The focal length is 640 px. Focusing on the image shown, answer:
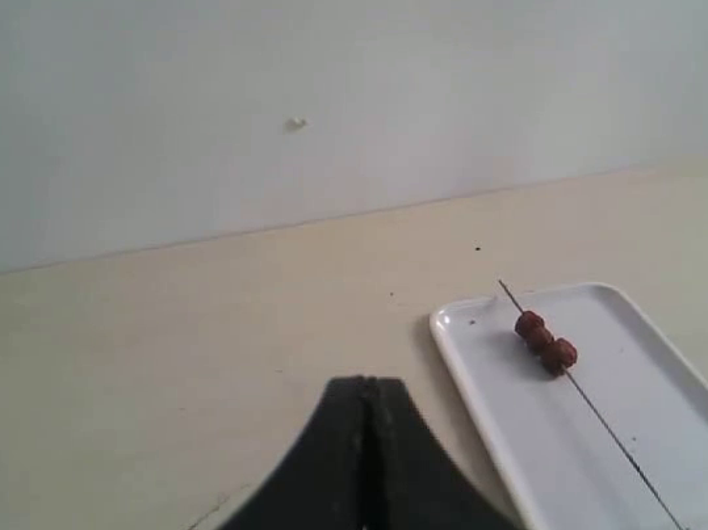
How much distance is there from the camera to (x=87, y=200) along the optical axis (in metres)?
0.666

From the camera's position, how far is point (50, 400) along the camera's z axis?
1.766ft

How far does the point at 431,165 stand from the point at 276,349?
30.8 centimetres

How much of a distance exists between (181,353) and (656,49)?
0.625 m

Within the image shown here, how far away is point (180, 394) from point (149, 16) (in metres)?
0.333

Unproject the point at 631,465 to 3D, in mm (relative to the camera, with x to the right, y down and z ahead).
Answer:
(200, 144, 470)

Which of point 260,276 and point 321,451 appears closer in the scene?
point 321,451

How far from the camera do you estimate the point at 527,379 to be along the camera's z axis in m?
0.540

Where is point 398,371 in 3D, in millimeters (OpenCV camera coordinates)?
(38, 91, 553)

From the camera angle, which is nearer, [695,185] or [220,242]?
[220,242]

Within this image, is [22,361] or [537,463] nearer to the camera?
[537,463]

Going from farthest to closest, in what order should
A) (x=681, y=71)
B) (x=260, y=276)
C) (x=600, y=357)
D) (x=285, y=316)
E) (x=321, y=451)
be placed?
(x=681, y=71)
(x=260, y=276)
(x=285, y=316)
(x=600, y=357)
(x=321, y=451)

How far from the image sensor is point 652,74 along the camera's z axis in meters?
0.768

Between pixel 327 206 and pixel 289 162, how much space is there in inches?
2.99

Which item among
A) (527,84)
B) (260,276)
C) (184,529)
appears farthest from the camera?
(527,84)

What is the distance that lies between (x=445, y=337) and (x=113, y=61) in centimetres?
39.2

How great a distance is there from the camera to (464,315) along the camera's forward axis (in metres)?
0.609

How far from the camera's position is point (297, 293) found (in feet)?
2.122

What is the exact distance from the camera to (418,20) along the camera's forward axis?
2.127 ft

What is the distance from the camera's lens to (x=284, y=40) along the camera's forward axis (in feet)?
2.045

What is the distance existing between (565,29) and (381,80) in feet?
0.696

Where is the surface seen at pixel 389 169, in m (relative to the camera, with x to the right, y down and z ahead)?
(0.041, -0.111, 0.747)

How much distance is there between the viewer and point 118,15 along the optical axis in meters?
0.571
